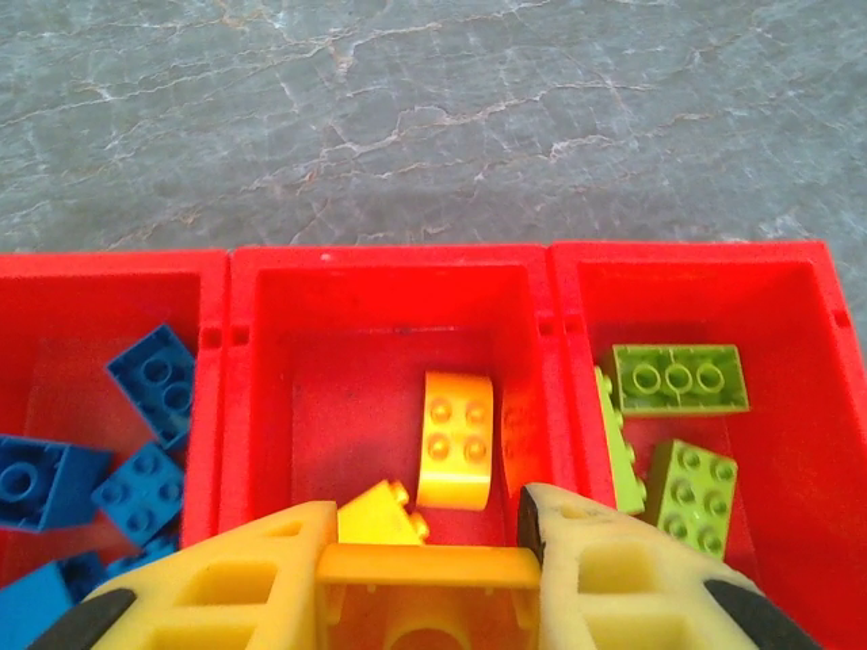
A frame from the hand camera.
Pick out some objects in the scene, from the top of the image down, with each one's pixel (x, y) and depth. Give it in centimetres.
- red plastic bin: [65, 316], 22.3 cm
- red plastic bin: [331, 354], 26.4 cm
- blue toy brick: [156, 374], 24.0 cm
- green toy brick: [649, 379], 25.7 cm
- blue toy brick: [44, 485], 20.3 cm
- green toy brick: [691, 489], 23.8 cm
- green toy brick: [630, 492], 22.5 cm
- blue toy brick: [144, 494], 22.0 cm
- red plastic bin: [798, 527], 22.7 cm
- blue toy brick: [160, 547], 21.0 cm
- blue toy brick: [31, 604], 19.7 cm

